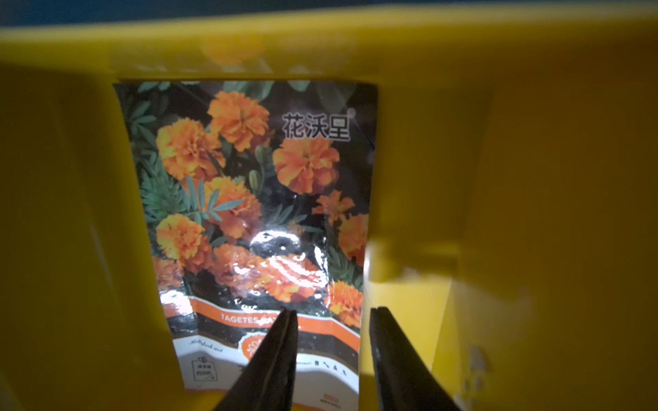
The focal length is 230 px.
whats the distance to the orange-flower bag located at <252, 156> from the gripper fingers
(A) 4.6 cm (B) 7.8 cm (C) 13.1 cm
B
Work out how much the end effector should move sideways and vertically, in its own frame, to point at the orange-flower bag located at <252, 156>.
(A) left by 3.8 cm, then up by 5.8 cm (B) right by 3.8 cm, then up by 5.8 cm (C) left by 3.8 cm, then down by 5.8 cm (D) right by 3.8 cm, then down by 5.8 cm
A
